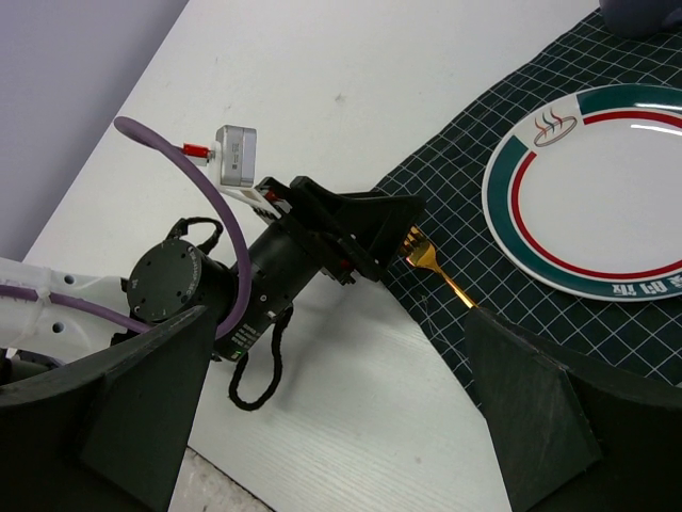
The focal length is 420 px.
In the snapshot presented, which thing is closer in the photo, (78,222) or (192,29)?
(78,222)

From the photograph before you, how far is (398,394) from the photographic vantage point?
35.6 cm

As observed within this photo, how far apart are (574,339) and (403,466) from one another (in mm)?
164

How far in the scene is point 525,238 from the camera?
0.354 meters

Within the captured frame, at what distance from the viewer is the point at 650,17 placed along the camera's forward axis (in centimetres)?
36.9

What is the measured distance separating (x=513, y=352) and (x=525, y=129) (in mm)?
339

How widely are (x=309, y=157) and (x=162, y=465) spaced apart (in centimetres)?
44.3

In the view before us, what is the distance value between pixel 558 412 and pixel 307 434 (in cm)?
32.6

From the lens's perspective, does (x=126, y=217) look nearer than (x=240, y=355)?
No

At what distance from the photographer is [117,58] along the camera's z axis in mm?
793

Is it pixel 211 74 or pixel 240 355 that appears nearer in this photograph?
pixel 240 355

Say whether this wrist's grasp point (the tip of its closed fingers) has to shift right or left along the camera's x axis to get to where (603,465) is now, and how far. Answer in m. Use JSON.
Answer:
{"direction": "right", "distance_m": 0.045}

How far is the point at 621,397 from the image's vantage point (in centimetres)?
6.6

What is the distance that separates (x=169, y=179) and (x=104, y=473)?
593mm

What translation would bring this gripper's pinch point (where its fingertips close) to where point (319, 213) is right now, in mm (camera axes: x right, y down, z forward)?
(-14, -51, 166)

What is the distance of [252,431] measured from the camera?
39.9cm

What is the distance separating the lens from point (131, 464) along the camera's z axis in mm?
92

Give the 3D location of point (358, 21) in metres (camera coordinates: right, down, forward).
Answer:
(0.030, -0.325, 0.583)

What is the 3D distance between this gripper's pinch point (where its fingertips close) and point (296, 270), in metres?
0.183

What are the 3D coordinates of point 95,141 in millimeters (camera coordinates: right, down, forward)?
(-462, -216, 794)

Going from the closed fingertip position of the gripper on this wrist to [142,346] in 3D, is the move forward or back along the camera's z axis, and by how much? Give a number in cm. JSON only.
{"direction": "back", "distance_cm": 4.8}

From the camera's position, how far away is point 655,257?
1.011 feet

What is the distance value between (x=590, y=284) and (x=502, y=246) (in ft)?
0.229

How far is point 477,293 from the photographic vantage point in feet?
1.173

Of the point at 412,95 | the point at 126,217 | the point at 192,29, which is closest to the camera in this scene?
the point at 412,95

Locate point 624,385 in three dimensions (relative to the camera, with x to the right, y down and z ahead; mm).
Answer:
(51, 23, 74)

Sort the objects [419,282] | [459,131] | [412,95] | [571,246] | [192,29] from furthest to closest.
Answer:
[192,29], [412,95], [459,131], [419,282], [571,246]
